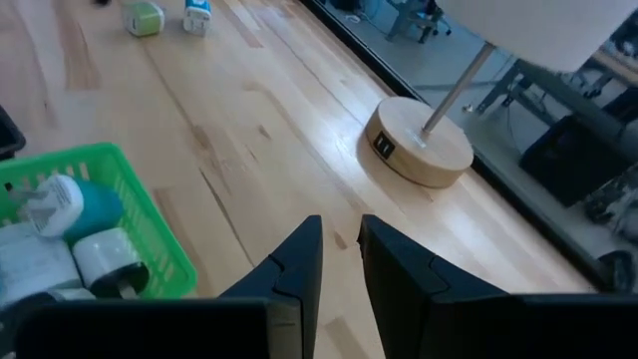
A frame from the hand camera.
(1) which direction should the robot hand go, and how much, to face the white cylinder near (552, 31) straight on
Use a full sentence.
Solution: The end effector points straight at the white cylinder near (552, 31) after shifting 6.9 in right and 2.9 in up.
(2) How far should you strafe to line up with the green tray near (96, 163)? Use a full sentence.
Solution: Lining my fingers up with the green tray takes a sideways move of 5.9 in left.
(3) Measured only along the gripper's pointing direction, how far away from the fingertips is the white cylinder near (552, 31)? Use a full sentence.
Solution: The forward distance from the fingertips along the tool axis to the white cylinder near (552, 31) is 7.3 in.
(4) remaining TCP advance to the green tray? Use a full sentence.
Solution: Along where the gripper points, the separation between its tips and the green tray is 3.7 in.
